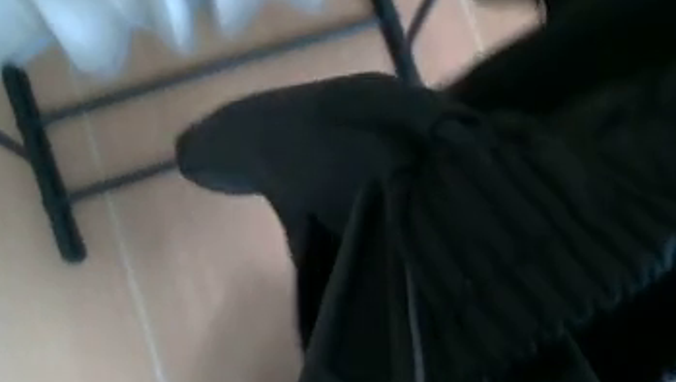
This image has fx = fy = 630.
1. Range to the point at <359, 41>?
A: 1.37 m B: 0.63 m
A
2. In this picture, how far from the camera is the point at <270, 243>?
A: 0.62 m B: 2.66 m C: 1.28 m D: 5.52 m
C
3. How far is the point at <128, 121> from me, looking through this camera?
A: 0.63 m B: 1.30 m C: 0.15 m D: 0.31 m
B
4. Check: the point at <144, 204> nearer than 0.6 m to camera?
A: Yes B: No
B
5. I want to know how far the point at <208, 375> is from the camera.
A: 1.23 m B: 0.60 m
A
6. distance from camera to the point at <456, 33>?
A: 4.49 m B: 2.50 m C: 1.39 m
C
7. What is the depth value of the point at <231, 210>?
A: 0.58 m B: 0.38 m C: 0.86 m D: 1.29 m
D
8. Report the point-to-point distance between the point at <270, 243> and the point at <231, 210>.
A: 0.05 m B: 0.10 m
B
